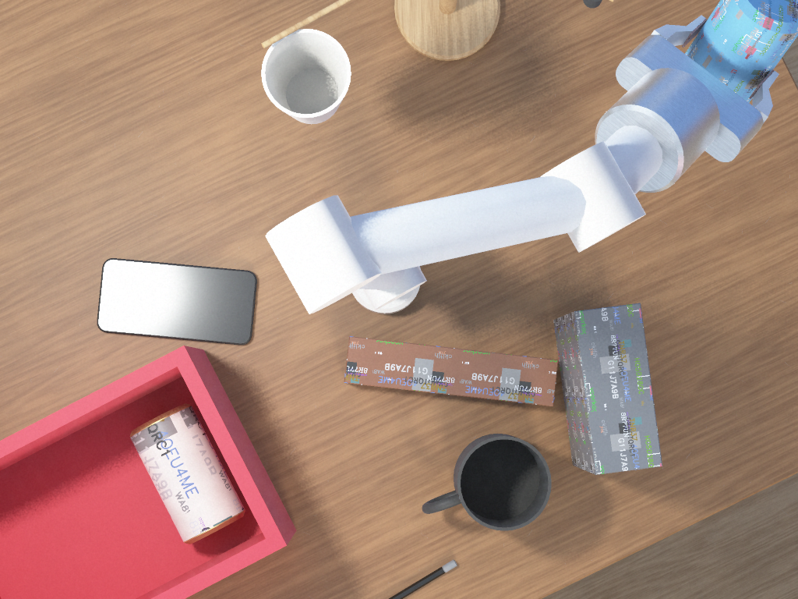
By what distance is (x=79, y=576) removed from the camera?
176.1cm

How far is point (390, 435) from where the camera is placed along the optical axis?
1.772 m

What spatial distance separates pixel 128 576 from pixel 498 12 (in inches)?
26.12

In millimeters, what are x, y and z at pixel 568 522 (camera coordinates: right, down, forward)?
(167, 219, 1769)

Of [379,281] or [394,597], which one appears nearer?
[379,281]

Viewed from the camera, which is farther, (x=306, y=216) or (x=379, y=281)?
(x=379, y=281)

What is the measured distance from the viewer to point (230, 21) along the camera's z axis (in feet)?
5.878

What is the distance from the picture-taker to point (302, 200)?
1783 mm

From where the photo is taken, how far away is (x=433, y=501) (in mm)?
1732

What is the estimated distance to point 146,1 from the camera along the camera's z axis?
70.56 inches

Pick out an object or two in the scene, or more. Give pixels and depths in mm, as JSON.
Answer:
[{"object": "phone", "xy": [177, 301], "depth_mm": 1769}, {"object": "cup", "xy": [306, 75], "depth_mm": 1581}]

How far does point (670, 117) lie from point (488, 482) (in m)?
0.585

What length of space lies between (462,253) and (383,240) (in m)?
0.064

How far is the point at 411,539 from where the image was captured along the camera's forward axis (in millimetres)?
1767

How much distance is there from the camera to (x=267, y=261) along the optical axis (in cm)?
178.0

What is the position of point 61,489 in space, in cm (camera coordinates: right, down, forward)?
(-33.1, 18.6, 176.5)

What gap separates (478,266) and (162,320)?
0.316 meters

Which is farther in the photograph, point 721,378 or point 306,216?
point 721,378
